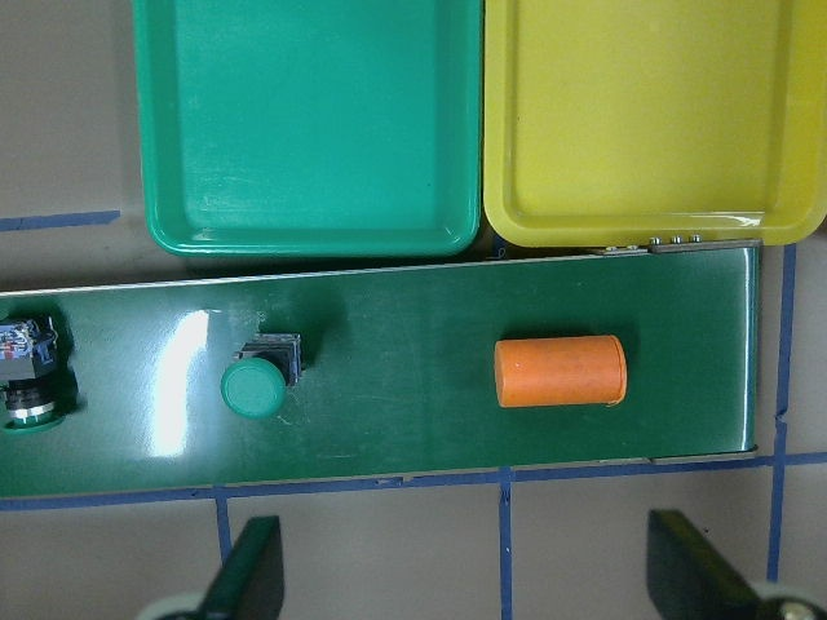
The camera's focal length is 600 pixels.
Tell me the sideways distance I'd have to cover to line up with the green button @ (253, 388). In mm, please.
Left 109 millimeters.

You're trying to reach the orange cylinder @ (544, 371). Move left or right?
Right.

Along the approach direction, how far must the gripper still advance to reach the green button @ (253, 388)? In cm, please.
19.6 centimeters.

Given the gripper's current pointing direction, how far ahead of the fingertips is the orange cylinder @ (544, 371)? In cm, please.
24.1 centimeters.

